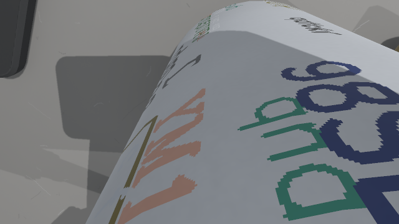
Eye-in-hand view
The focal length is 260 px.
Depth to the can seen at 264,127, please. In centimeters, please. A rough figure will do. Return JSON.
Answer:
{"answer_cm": 2}
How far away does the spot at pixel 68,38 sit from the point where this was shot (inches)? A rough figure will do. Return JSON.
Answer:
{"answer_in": 4}
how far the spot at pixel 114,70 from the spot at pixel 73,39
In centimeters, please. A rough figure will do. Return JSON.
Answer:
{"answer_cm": 2}
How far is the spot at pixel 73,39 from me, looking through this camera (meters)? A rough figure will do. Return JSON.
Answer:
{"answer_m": 0.11}
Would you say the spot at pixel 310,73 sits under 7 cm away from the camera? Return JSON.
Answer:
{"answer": true}
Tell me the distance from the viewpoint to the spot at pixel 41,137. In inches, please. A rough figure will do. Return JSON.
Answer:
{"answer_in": 5}
